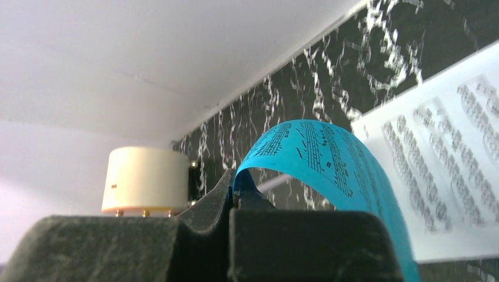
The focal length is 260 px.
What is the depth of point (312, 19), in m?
0.474
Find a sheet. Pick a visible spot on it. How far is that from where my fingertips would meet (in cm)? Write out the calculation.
Where the fingertips would meet: pixel (236, 173), depth: about 14.9 cm
Sheet: pixel (428, 134), depth: about 32.0 cm
Forward = object depth - fingertip depth = 32.0 - 14.9 = 17.1 cm
Right of the fingertips: about 23.4 cm
Down from the fingertips: about -2.9 cm
Distance = sqrt(forward^2 + right^2 + down^2) = sqrt(17.1^2 + 23.4^2 + (-2.9)^2) = 29.1 cm
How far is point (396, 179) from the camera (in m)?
0.343
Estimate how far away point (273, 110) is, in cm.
57.0
